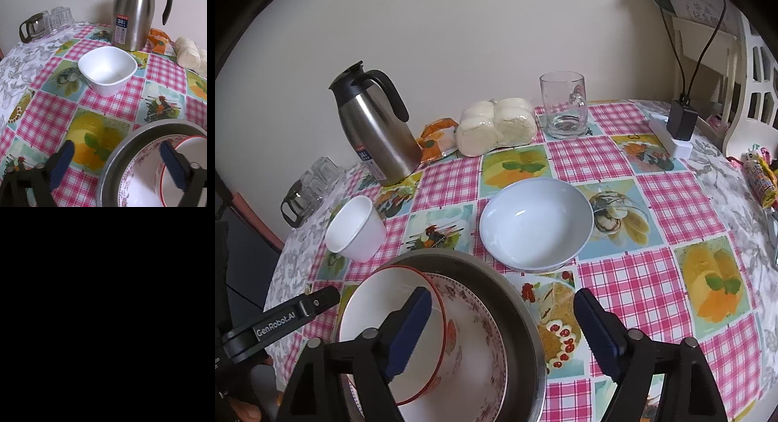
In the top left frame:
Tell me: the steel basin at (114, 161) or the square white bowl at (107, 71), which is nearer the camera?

steel basin

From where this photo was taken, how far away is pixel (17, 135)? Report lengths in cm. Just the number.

21.5

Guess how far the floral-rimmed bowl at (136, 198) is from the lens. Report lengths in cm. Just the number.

12.9

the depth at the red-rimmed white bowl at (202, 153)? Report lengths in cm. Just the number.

11.5

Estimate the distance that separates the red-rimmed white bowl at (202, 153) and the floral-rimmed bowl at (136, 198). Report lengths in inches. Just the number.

4.8

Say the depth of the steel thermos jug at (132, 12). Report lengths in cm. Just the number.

23.7

